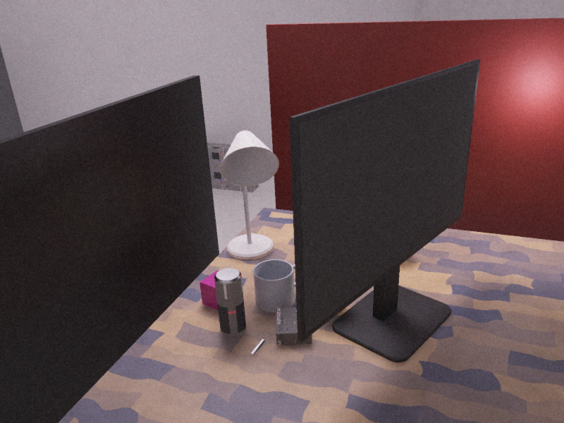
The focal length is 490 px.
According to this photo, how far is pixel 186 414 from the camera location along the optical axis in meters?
0.812

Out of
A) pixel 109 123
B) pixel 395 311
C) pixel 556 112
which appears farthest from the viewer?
pixel 556 112

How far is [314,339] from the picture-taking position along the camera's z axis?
97.0cm

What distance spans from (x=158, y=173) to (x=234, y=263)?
0.323m

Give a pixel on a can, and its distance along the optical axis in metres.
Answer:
[230,302], 0.949 metres

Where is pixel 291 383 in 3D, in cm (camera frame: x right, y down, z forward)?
(1.7, 30.4, 86.4)

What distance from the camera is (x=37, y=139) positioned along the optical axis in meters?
0.935

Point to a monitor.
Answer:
(378,205)

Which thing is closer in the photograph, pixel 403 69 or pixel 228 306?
pixel 228 306

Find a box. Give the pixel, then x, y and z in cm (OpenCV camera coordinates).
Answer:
(288, 327), at (1.3, 22.8, 96.3)

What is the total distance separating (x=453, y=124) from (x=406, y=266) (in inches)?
15.06

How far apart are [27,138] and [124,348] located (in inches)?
23.84

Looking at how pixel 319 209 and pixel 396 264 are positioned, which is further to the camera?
pixel 396 264

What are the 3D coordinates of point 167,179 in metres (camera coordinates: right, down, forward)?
(-0.320, -0.089, 1.366)

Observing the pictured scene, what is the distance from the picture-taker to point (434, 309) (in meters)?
1.026

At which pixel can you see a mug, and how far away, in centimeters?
(273,289), 103.2 centimeters

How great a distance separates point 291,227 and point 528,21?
0.811 metres

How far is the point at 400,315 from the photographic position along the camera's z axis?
3.317 ft

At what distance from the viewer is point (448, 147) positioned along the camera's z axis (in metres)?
0.994

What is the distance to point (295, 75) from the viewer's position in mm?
1486

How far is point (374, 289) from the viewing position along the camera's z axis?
0.982 meters
